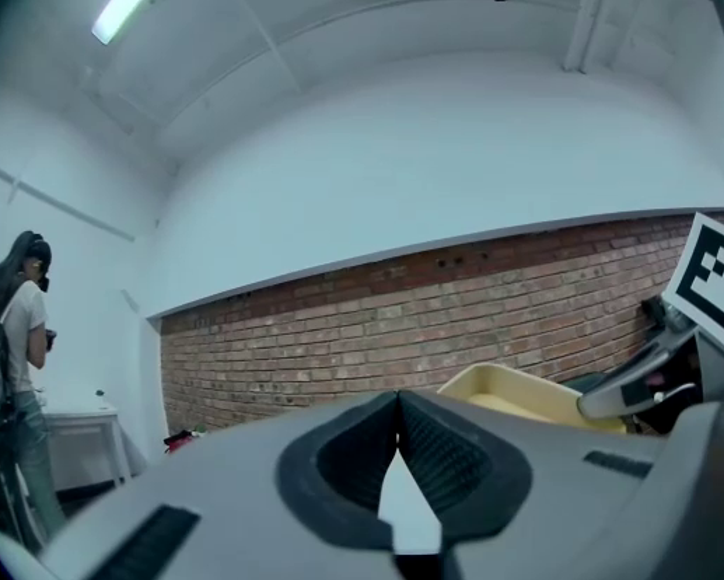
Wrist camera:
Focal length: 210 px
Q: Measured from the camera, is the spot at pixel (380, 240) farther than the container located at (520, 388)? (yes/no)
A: Yes.
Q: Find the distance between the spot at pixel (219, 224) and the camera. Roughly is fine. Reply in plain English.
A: The camera is 1230 mm from the spot at pixel (219, 224).
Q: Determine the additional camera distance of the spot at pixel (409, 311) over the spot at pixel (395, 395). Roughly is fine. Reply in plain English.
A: Looks like 760 mm.
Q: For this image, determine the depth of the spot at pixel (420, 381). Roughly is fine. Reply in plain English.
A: 778 mm, roughly.
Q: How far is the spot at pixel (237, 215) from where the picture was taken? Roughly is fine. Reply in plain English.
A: 1178 mm.
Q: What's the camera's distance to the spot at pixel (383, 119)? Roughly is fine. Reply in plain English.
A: Roughly 986 mm from the viewpoint.
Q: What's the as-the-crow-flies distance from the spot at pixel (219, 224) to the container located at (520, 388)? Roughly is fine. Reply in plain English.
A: Approximately 1602 mm.
